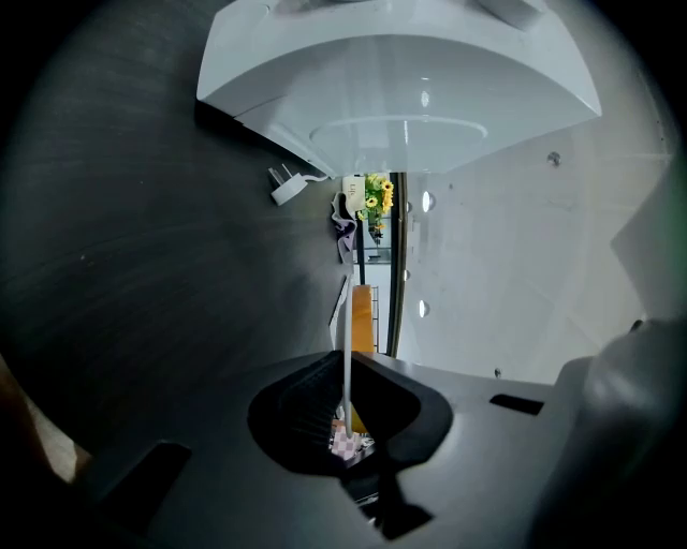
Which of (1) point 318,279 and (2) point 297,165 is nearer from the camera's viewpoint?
(2) point 297,165

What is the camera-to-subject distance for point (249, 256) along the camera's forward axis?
0.415ft

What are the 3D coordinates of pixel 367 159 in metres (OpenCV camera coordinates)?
(0.034, -0.162, 0.198)

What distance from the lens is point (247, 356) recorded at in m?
0.12

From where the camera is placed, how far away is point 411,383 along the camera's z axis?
0.06 m

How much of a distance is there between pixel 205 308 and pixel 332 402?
101 mm

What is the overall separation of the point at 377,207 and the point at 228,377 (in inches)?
21.57

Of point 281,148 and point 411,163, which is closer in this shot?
point 281,148

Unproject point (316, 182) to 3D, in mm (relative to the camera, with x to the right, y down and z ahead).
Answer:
(-50, -171, 276)

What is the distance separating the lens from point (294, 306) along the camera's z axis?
0.689ft

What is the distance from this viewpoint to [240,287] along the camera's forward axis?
117 millimetres

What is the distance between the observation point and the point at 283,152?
16.2 cm

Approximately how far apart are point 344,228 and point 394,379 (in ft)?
1.33

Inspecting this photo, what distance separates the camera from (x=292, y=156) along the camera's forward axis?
18.3cm

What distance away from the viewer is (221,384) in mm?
103

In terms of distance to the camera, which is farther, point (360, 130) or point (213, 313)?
point (360, 130)

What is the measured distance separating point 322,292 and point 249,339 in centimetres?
20.8

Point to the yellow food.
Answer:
[363, 318]
